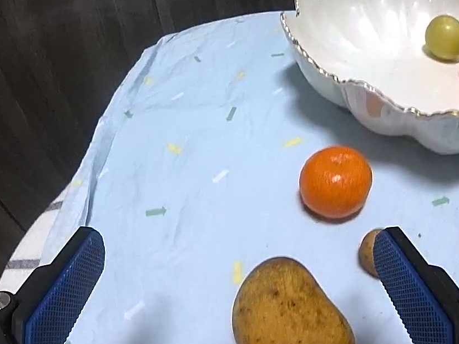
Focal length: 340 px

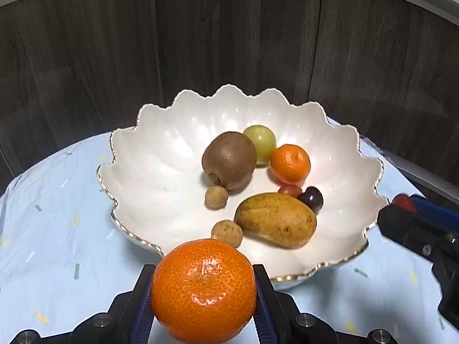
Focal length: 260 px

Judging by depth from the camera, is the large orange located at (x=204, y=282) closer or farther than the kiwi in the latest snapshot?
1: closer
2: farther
1
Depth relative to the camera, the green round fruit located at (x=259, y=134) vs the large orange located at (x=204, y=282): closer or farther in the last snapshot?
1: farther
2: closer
1
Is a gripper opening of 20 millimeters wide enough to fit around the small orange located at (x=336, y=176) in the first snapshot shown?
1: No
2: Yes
1
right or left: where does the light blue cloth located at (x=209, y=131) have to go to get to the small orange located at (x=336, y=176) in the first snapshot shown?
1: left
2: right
2
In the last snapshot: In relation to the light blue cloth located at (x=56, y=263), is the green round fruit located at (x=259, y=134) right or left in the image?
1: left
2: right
2
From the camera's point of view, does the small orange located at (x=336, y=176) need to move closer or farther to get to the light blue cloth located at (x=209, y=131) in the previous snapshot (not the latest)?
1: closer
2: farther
2
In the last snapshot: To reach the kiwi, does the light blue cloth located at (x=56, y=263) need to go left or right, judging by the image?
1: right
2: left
1
